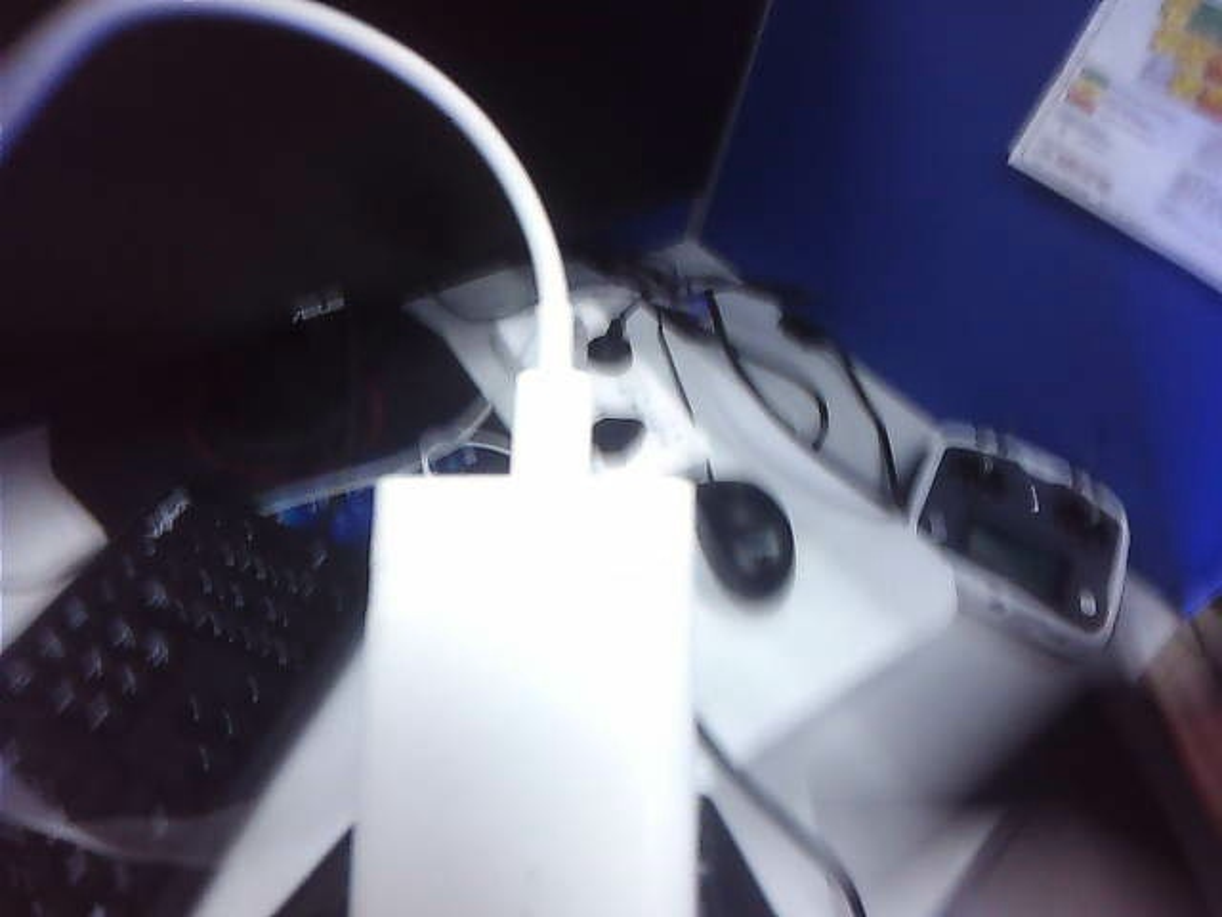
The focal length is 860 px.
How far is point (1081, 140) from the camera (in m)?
0.598
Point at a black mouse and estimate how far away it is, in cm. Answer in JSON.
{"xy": [745, 533], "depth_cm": 55.8}
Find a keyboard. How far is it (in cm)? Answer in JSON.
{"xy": [163, 682], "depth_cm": 41.5}
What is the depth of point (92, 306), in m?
0.389
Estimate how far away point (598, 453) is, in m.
0.581
